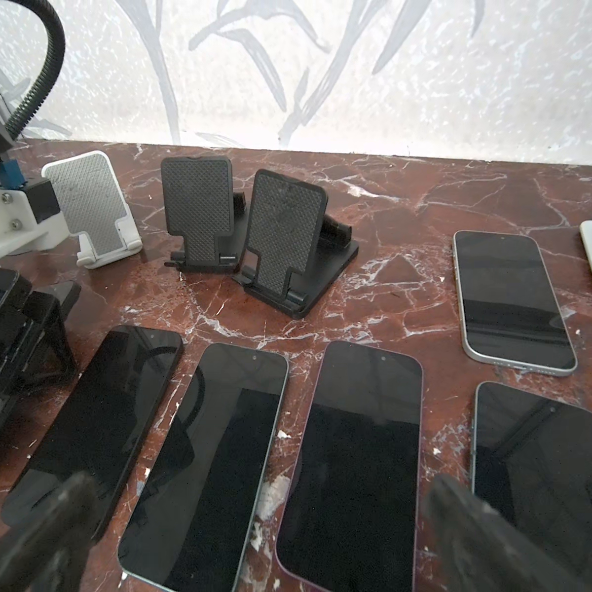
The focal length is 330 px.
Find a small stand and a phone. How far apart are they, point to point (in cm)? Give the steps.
Small stand: pixel (303, 245), depth ~ 26.7 cm
Phone: pixel (510, 315), depth ~ 26.9 cm
Gap in the image plane ~ 17.6 cm
Depth gap = 26.9 - 26.7 = 0.2 cm
Distance = sqrt(gap in the image plane**2 + depth gap**2) = sqrt(17.6**2 + 0.2**2) = 17.6 cm
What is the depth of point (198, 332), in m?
0.298
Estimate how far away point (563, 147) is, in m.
0.451
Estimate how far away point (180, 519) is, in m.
0.197
